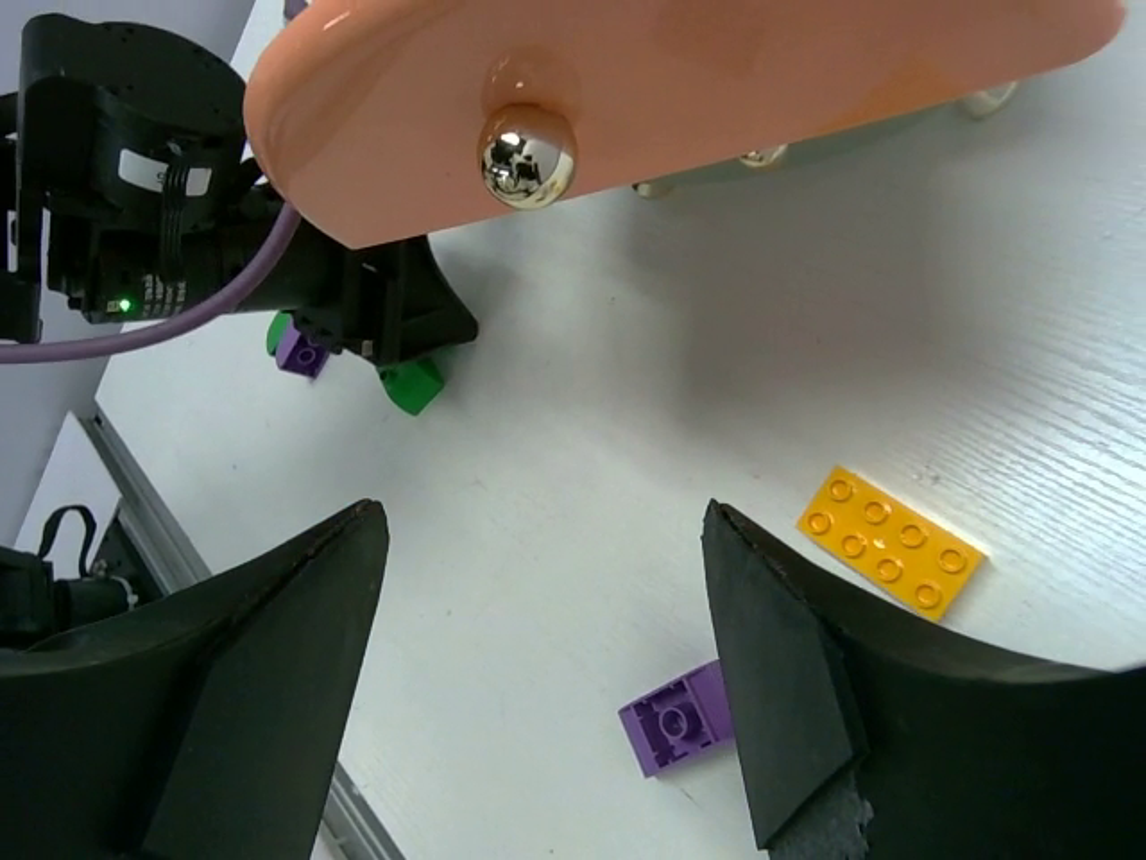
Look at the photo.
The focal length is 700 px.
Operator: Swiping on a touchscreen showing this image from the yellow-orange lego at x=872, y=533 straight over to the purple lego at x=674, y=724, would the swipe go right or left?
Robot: left
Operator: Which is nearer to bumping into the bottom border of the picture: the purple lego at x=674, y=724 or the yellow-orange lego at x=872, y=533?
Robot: the purple lego
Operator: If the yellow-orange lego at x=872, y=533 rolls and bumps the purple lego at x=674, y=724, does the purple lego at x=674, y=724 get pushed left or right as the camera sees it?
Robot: left
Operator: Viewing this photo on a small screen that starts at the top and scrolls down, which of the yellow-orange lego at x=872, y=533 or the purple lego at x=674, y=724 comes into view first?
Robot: the yellow-orange lego
